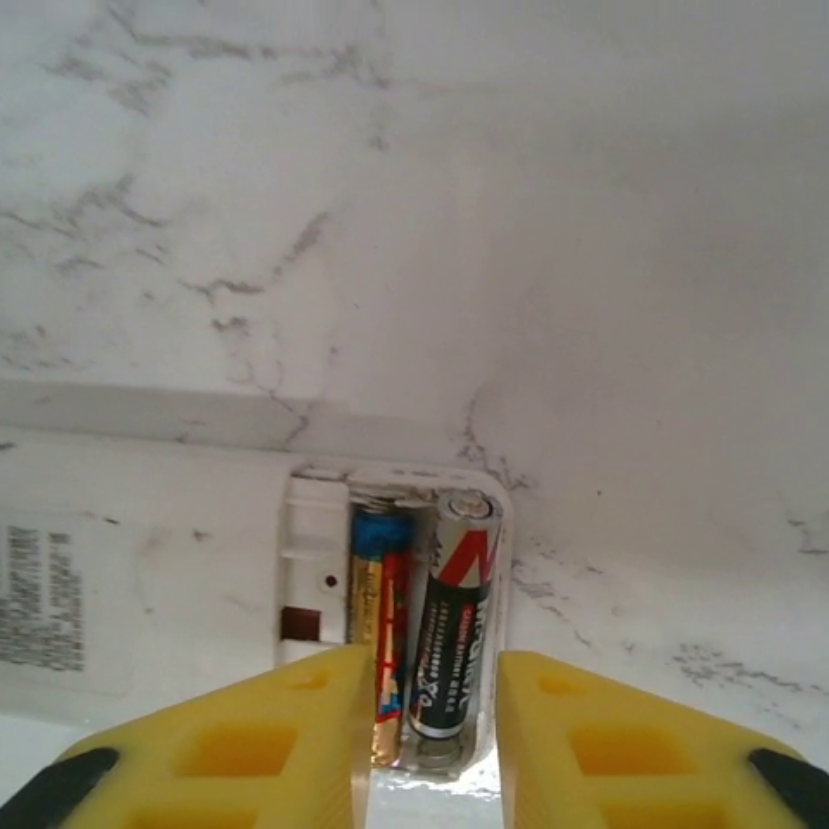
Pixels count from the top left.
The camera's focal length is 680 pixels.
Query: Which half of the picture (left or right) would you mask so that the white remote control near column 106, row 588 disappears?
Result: left
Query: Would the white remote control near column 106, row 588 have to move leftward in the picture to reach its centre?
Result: no
